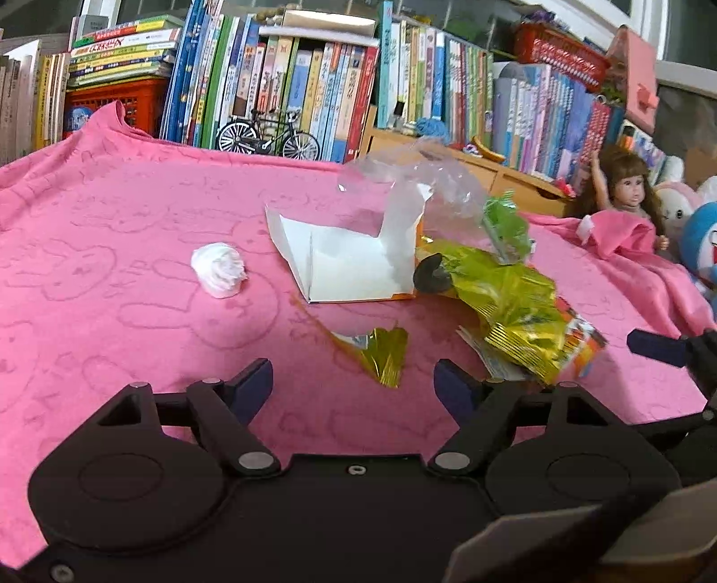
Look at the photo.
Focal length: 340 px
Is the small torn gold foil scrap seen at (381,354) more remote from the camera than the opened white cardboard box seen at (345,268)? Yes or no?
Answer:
No.
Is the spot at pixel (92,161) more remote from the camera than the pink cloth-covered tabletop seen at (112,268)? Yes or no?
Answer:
Yes.
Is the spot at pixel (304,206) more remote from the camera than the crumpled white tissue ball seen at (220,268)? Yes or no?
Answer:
Yes.
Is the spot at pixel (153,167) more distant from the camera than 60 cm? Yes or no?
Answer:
No.
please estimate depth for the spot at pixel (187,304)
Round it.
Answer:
About 19 cm.
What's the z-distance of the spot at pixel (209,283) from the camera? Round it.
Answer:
About 20 cm.
